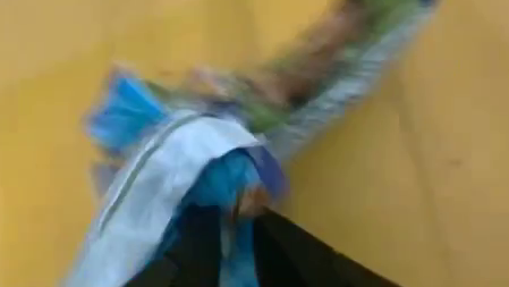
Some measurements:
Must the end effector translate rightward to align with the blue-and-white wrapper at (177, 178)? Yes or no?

No.

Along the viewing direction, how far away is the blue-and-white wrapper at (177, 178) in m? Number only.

0.10

